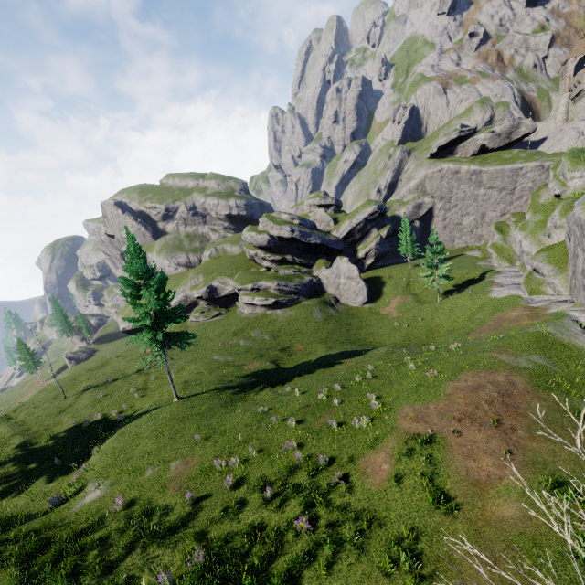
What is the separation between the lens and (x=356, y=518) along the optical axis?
1211cm

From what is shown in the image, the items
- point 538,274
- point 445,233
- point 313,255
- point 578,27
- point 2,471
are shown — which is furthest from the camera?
point 578,27

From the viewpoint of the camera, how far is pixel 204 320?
5022cm

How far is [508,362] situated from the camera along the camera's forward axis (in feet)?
61.0

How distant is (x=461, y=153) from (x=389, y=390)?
60.3m

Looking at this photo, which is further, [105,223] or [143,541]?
[105,223]

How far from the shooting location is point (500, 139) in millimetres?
58062

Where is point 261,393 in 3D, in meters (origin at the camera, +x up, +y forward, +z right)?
(-9.25, 26.80, -2.81)

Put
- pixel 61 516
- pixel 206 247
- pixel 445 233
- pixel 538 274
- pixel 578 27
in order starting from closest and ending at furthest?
pixel 61 516
pixel 538 274
pixel 445 233
pixel 206 247
pixel 578 27

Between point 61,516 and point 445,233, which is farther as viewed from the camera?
point 445,233

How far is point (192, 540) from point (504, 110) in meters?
93.3

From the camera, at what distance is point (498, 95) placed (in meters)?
70.3

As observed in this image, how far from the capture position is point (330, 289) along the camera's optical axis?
5316 centimetres

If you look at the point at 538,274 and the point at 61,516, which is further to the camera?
the point at 538,274

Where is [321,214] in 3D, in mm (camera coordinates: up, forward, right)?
(16140, 60406, 5946)

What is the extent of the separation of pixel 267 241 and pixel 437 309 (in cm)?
2980

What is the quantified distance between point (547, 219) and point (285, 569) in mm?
43393

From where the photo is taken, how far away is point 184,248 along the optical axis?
228 feet

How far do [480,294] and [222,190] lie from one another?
62379 mm

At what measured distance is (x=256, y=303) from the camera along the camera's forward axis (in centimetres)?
4791

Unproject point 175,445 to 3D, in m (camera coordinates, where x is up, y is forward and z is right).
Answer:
(-10.28, 19.64, -7.89)

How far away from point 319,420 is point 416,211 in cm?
5730

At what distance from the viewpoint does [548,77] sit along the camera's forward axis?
74688mm
